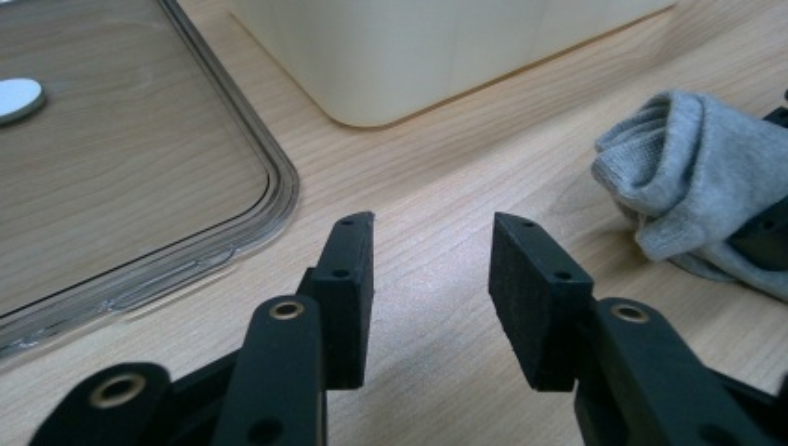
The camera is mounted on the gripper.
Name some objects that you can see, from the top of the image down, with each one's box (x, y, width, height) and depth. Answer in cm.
1. clear plastic tray: [0, 0, 299, 359]; 17.6 cm
2. white plastic bin: [232, 0, 443, 126]; 16.2 cm
3. gray cloth: [591, 91, 197, 210]; 11.9 cm

